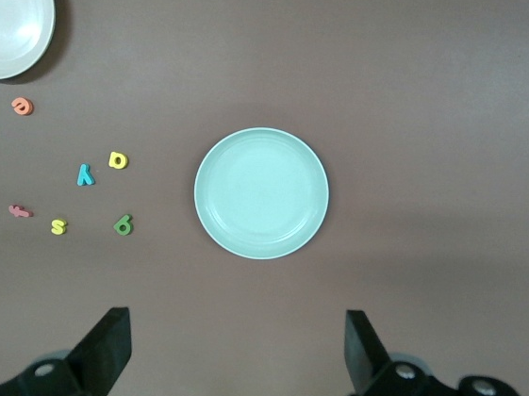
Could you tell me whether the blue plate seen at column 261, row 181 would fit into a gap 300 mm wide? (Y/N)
Y.
